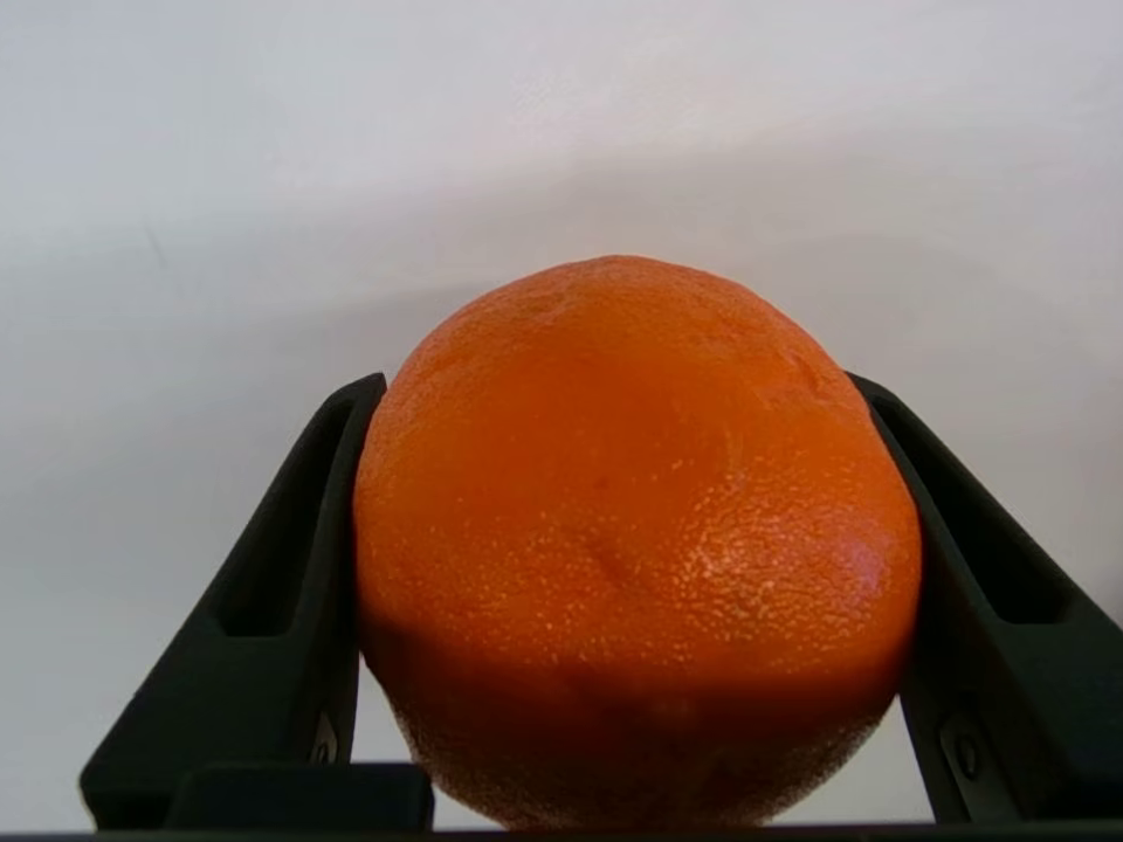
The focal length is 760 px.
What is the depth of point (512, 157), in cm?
15.8
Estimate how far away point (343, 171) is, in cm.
15.9
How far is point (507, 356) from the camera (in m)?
0.083
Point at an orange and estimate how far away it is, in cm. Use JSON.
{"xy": [638, 542], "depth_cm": 7.2}
